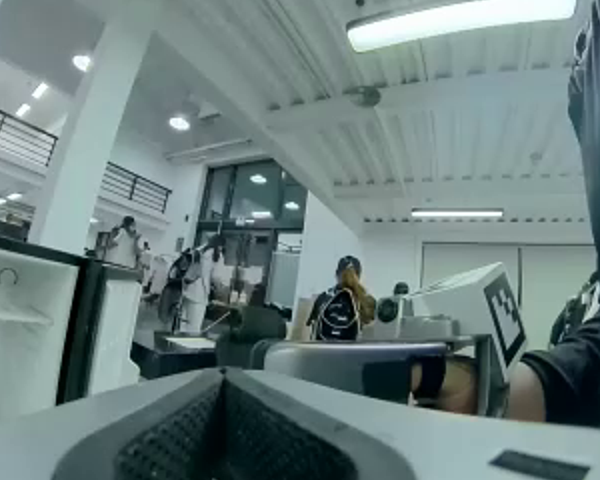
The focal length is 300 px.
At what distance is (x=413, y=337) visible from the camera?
201 millimetres

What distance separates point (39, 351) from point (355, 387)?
0.653 meters

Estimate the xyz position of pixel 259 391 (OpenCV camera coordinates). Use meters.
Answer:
(-0.012, 0.051, 0.096)

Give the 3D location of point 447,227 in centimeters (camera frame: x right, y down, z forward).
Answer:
(252.7, -20.3, 519.1)

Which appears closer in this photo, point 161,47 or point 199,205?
point 161,47

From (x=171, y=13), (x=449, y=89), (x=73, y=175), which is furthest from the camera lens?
(x=449, y=89)

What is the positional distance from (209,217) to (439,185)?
3.632m

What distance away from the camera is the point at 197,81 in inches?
79.86

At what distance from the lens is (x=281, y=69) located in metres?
2.265

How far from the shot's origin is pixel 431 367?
0.165m

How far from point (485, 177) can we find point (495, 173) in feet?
0.522

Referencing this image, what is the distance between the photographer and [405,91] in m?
2.296

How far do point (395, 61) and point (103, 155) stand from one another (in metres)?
2.095

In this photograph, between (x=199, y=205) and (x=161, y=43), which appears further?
(x=199, y=205)

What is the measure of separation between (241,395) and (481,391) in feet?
0.471

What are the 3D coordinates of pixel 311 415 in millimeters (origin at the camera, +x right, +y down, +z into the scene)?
(5, 48, 79)

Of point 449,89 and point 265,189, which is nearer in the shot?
point 449,89

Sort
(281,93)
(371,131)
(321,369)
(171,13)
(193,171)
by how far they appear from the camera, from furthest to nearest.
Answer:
(193,171)
(371,131)
(281,93)
(171,13)
(321,369)

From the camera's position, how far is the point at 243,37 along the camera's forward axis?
6.278 ft

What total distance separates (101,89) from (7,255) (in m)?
1.265

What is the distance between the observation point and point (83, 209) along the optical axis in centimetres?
114.8

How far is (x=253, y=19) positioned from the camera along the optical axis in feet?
5.735

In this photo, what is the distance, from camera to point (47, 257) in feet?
1.351
